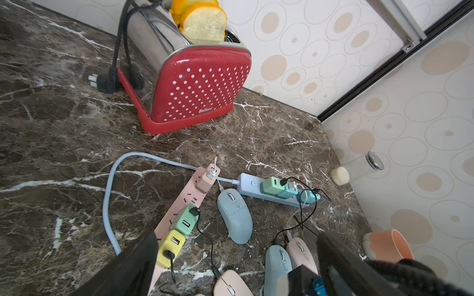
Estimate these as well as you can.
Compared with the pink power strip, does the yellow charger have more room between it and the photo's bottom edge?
No.
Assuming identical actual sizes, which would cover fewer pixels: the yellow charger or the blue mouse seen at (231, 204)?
The blue mouse.
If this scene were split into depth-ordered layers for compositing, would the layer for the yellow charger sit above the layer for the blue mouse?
Yes.
